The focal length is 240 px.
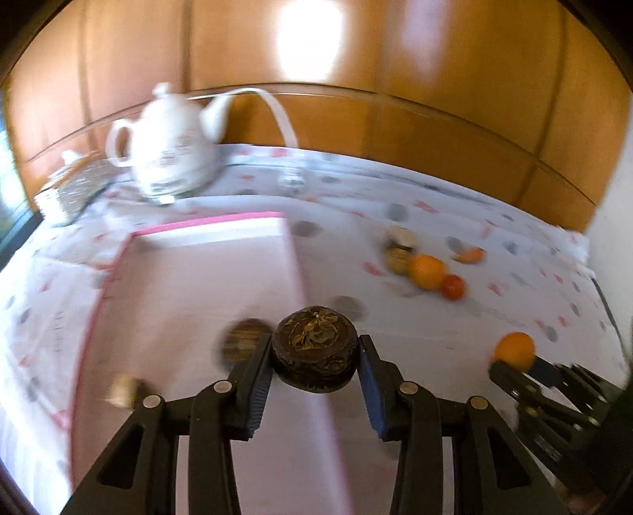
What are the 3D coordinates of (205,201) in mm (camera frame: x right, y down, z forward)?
(-155, -104, 309)

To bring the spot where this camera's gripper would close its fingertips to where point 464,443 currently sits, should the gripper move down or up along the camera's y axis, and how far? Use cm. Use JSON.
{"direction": "down", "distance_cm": 1.8}

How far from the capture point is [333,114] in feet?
1.225

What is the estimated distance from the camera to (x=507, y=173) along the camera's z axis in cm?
37.8

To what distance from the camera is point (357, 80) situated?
320 millimetres

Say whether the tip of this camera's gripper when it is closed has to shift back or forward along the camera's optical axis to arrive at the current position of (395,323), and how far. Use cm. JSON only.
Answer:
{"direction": "forward", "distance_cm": 7.9}

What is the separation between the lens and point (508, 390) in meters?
0.124

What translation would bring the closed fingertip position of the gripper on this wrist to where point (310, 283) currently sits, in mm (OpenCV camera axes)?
(-3, -28, 101)

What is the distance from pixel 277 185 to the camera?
1.193 ft

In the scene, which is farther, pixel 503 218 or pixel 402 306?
pixel 503 218

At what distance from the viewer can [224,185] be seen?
36.2 cm

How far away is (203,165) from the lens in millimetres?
331

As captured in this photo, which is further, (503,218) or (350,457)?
(503,218)

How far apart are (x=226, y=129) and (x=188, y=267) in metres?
0.338

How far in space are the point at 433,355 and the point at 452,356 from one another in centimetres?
2.1

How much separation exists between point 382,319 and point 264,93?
0.364 metres

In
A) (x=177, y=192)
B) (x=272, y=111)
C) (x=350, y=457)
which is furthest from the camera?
(x=272, y=111)

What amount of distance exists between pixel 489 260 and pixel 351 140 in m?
0.323

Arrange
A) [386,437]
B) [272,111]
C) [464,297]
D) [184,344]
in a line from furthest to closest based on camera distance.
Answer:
[272,111] > [464,297] > [184,344] > [386,437]

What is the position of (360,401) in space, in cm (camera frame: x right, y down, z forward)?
(3.3, 9.2, 15.8)

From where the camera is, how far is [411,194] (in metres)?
0.389

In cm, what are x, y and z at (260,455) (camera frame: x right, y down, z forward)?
(-3.5, 11.6, 12.3)

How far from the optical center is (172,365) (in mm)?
159

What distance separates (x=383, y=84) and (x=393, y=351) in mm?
424

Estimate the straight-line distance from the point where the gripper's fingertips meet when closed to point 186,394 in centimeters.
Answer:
10.7

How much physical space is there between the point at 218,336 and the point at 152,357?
63 mm

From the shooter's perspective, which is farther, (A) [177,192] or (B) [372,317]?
(A) [177,192]
